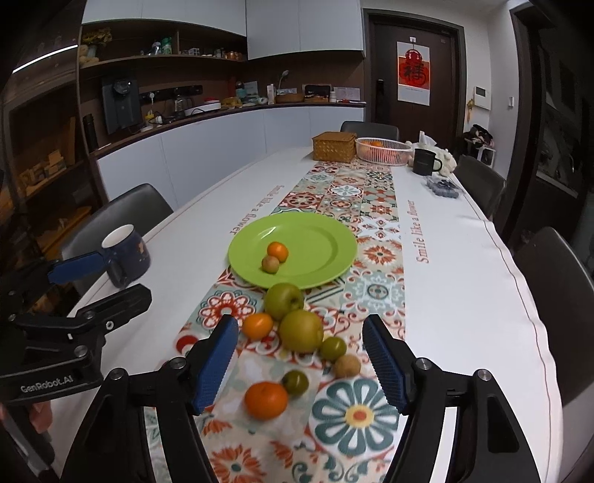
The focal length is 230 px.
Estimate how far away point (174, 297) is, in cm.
33.1
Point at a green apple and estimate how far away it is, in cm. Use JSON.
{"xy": [283, 300], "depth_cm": 26.9}
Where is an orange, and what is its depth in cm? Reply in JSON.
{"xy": [266, 399], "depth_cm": 18.0}
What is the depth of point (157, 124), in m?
1.08
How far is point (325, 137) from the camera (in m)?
0.88
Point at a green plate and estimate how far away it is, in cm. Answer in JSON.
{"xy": [319, 238], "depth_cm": 43.3}
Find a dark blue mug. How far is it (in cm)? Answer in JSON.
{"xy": [124, 256], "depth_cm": 33.0}
